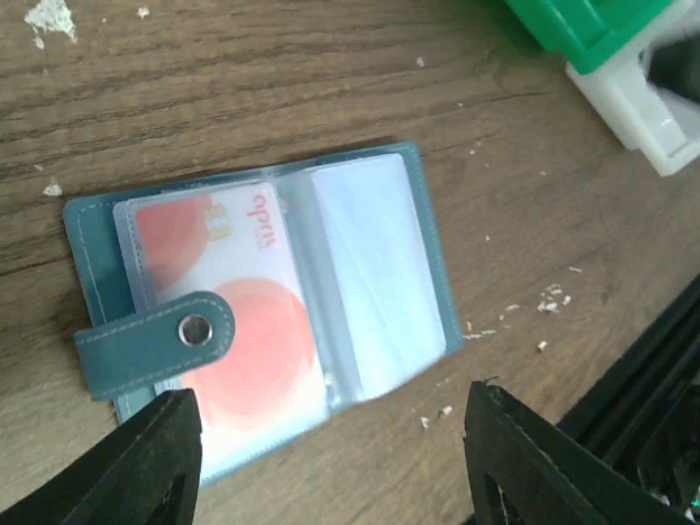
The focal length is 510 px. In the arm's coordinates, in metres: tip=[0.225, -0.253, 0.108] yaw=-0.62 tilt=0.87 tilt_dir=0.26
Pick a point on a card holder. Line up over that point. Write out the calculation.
Card holder: pixel (355, 213)
Going straight down, the gripper lands at: (159, 380)
Error right in the image ≈ 0.073 m
Error up in the image ≈ 0.064 m
Image right, in the arm's axes = (cos(yaw), sin(yaw)) = (cos(-0.62), sin(-0.62)) = (0.814, -0.581)
Image up, in the arm's axes = (-sin(yaw), cos(yaw)) = (0.581, 0.814)
Move = error right * image right + error up * image up = 0.073 * (0.814, -0.581) + 0.064 * (0.581, 0.814) = (0.097, 0.010) m
Target = tip + move = (0.225, -0.253) + (0.097, 0.010) = (0.322, -0.243) m
Length of the move = sqrt(0.097^2 + 0.010^2) = 0.098 m
Already lined up (within 0.02 m)? 0.098 >= 0.02, so no
